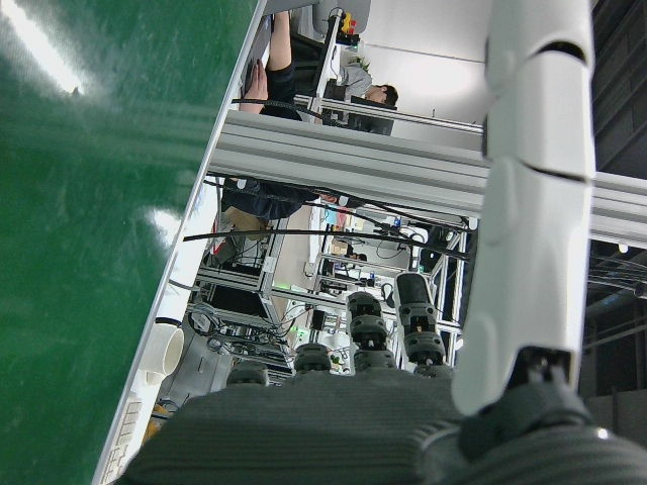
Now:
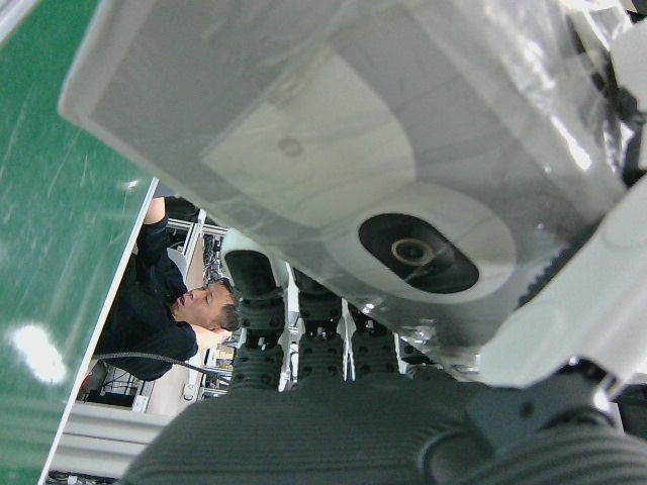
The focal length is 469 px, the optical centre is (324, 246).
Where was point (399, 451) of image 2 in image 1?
moved
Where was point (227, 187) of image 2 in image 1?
out of view
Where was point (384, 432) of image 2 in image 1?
moved
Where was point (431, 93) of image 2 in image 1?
out of view
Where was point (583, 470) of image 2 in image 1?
on the gripper
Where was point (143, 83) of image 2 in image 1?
out of view
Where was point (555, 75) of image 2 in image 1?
out of view
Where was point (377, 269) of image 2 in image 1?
out of view
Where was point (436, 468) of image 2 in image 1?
on the gripper
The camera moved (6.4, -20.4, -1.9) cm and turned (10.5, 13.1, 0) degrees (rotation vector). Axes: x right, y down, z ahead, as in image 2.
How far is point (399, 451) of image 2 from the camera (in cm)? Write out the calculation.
Same point in image 1: it moved, so can't triangulate
Estimated depth ≈ 9.7 cm
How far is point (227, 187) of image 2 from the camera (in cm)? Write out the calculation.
Same point in image 1: out of view, so can't triangulate
Estimated depth ≈ 12.5 cm
